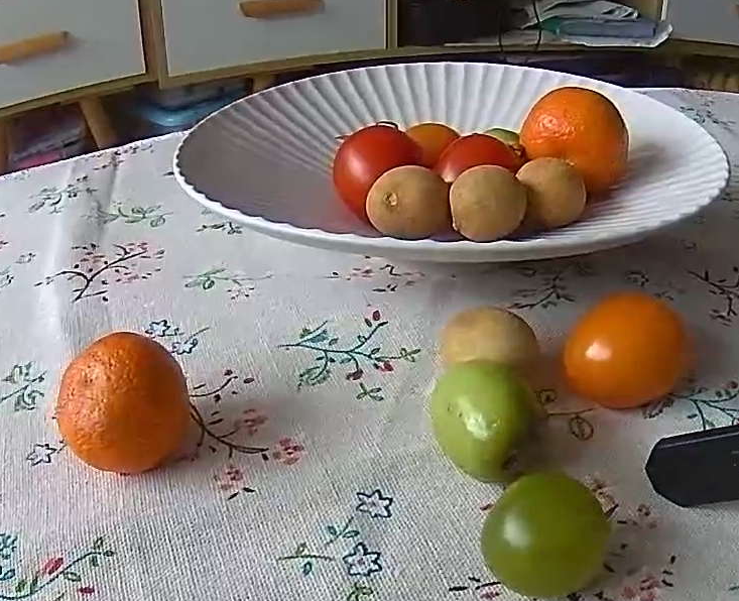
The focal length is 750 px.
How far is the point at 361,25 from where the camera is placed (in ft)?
3.869

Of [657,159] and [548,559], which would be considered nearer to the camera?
[548,559]

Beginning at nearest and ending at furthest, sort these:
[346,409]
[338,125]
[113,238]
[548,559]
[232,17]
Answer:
[548,559] < [346,409] < [113,238] < [338,125] < [232,17]

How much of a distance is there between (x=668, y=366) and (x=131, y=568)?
0.148 meters

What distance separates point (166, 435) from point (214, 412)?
0.090 ft

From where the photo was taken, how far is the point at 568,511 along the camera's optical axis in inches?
5.71

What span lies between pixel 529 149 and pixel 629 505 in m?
0.148

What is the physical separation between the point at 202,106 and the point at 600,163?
106.2 centimetres

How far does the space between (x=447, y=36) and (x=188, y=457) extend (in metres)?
1.152

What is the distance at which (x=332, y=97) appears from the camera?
1.161ft

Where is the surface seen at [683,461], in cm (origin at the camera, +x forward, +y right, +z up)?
(16.5, 7.4, -3.6)

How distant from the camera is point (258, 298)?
25.6 centimetres

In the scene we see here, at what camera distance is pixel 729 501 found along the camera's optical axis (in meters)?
0.160

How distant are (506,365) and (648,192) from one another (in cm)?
11.6

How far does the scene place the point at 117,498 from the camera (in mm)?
181

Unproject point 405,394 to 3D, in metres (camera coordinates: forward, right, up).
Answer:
(0.215, 0.010, -0.027)

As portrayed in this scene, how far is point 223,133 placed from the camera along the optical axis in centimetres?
30.7

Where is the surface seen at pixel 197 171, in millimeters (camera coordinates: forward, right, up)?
(267, -62, 48)

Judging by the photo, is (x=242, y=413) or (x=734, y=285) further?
(x=734, y=285)

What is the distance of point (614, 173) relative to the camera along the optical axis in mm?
269

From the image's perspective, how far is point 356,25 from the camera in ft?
3.862

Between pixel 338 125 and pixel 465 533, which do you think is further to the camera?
pixel 338 125

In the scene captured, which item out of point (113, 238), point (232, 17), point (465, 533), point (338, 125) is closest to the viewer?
point (465, 533)
